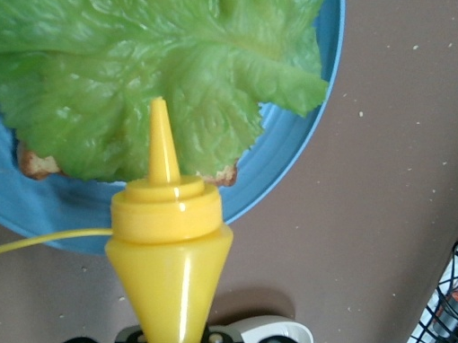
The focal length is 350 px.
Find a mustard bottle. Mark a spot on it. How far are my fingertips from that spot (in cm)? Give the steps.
Where the fingertips would meet: pixel (183, 313), depth ≈ 16.4 cm
Mustard bottle: pixel (167, 248), depth ≈ 10.3 cm
Forward = object depth − fingertip depth = 10.3 − 16.4 = -6.1 cm
Right of the fingertips ≈ -0.1 cm
Down from the fingertips ≈ -4.2 cm
Straight-line distance = √(forward² + right² + down²) = √((-6.1)² + (-0.1)² + (-4.2)²) = 7.4 cm
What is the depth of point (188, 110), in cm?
16.1
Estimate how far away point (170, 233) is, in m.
0.105
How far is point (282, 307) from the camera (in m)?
0.356
